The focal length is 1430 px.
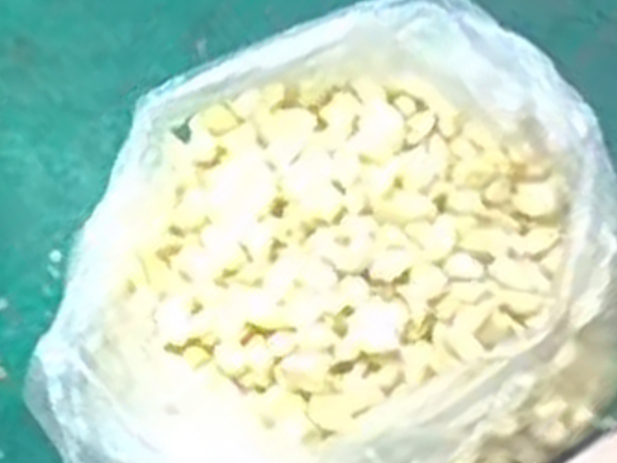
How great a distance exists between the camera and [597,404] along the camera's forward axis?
2.214 ft

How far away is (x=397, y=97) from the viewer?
728 mm

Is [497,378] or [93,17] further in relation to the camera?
[93,17]

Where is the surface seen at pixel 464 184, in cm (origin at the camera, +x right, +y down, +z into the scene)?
(7.5, -2.3, 69.7)

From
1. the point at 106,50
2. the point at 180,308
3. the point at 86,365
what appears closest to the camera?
the point at 86,365

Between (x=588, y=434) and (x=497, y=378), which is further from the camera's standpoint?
(x=588, y=434)

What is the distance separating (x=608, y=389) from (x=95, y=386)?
24.2cm

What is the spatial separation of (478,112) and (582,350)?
4.92 inches

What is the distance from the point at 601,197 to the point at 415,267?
9.0 centimetres

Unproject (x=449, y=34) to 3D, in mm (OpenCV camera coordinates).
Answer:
(67, -94, 686)

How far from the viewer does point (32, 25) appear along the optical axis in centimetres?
84.7

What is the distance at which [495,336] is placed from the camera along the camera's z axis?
670 mm

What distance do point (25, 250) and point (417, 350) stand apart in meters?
0.22

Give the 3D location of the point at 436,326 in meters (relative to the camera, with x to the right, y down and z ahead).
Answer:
(0.059, 0.044, 0.667)

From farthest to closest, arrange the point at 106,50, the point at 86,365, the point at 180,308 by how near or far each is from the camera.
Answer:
the point at 106,50, the point at 180,308, the point at 86,365

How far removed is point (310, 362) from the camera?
25.69 inches

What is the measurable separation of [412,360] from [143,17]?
0.30 m

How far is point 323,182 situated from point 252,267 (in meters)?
0.06

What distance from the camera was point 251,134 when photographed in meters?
0.74

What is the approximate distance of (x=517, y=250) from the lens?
69.3 cm

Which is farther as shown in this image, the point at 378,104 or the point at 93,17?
the point at 93,17

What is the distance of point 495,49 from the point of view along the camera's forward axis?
685 millimetres

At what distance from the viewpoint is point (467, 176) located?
70.0cm
